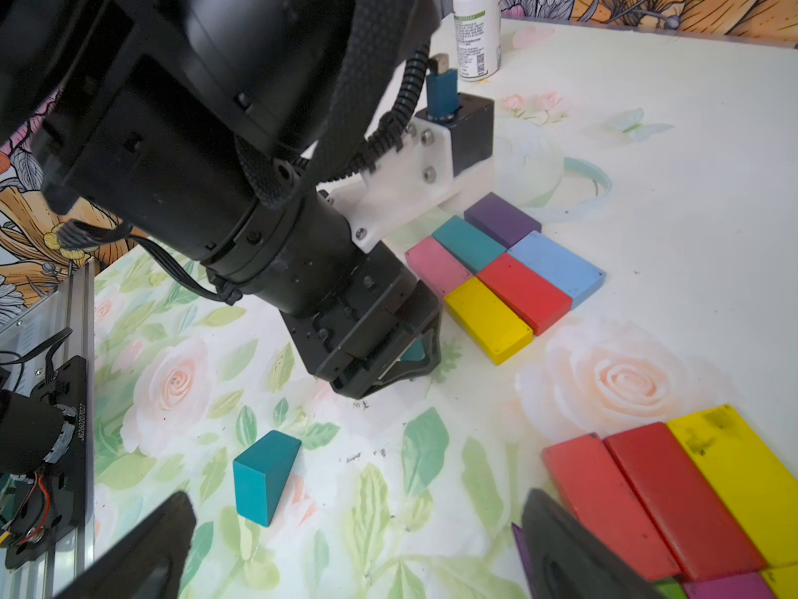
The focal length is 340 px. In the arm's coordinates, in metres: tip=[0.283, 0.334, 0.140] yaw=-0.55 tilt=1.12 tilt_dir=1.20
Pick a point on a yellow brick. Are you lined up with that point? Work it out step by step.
Yellow brick: at (499, 331)
Spot straight below the gripper: (436, 539)
Error right in the picture: about 0.061 m
Error up in the picture: about 0.111 m
Picture right, in the arm's axes = (cos(yaw), sin(yaw)) = (cos(-0.55), sin(-0.55)) = (0.853, -0.523)
Picture up, in the arm's axes = (-sin(yaw), cos(yaw)) = (0.523, 0.853)
Move = error right * picture right + error up * picture up = 0.061 * (0.853, -0.523) + 0.111 * (0.523, 0.853) = (0.110, 0.063) m
New position = tip + move = (0.283, 0.334) + (0.110, 0.063) = (0.393, 0.397) m
Distance to move = sqrt(0.110^2 + 0.063^2) = 0.127 m
Lined up (within 0.02 m)? 0.127 >= 0.02, so no
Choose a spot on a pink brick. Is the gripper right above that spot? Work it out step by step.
Pink brick: at (433, 263)
Spot straight below the gripper: (436, 539)
Error right in the picture: about 0.024 m
Error up in the picture: about 0.180 m
Picture right, in the arm's axes = (cos(yaw), sin(yaw)) = (cos(-0.55), sin(-0.55)) = (0.853, -0.523)
Picture up, in the arm's axes = (-sin(yaw), cos(yaw)) = (0.523, 0.853)
Move = error right * picture right + error up * picture up = 0.024 * (0.853, -0.523) + 0.180 * (0.523, 0.853) = (0.115, 0.141) m
New position = tip + move = (0.283, 0.334) + (0.115, 0.141) = (0.398, 0.475) m
Distance to move = sqrt(0.115^2 + 0.141^2) = 0.182 m
Lined up (within 0.02 m)? 0.182 >= 0.02, so no
